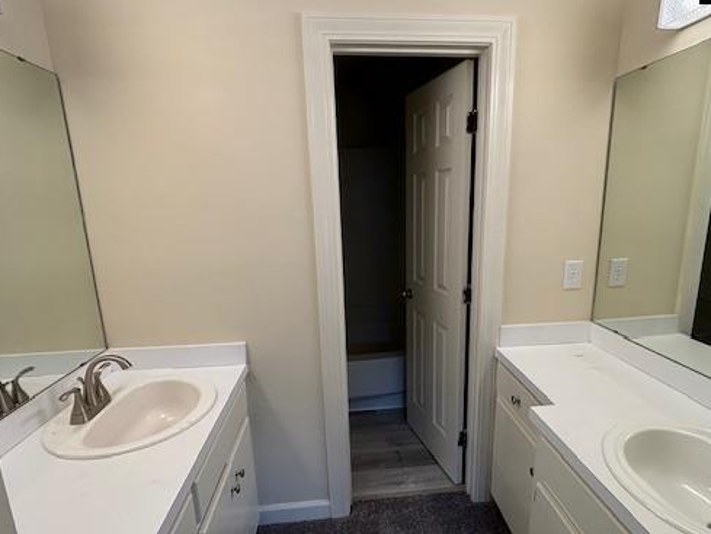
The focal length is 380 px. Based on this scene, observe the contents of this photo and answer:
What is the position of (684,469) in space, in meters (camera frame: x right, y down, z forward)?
(0.94, 0.58, 1.02)

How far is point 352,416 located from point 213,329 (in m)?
1.44

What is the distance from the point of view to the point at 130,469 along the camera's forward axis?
98 cm

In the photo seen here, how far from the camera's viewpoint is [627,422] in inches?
42.7

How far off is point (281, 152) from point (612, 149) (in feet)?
4.45

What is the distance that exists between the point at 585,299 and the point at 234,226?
156 cm

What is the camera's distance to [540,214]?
1.59m

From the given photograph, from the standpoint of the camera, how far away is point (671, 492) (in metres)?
0.99

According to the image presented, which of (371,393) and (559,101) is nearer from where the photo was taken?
(559,101)

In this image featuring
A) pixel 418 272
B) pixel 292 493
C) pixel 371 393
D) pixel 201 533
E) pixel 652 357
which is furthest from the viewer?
pixel 371 393

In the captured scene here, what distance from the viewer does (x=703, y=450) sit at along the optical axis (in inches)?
38.7

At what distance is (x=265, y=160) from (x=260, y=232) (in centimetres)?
28

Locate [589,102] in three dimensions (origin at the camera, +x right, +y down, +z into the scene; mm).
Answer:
(959, -667, 1528)

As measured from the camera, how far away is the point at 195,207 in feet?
5.00

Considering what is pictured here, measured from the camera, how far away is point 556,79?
1.50 metres

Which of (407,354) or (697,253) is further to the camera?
(407,354)

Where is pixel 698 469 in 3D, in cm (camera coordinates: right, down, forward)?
(96, 56, 99)

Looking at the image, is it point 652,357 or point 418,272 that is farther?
point 418,272

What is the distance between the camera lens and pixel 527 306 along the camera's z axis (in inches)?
65.4

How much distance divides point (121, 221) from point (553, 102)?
1.77 meters

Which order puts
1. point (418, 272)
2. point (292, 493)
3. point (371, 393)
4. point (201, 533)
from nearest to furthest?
point (201, 533), point (292, 493), point (418, 272), point (371, 393)

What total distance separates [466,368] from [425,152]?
1133 mm

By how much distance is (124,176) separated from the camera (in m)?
1.49
